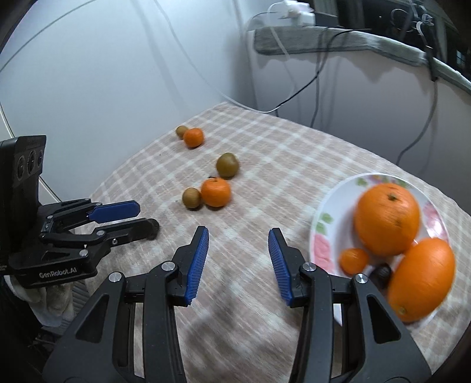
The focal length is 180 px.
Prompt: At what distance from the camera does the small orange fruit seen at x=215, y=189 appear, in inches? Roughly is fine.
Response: 8in.

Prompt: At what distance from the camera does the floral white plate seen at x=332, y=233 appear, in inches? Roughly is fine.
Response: 6in.

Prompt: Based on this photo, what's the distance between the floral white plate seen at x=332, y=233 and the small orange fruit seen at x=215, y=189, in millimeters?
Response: 135mm.

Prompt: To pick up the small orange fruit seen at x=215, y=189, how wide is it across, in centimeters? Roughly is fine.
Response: 4cm.

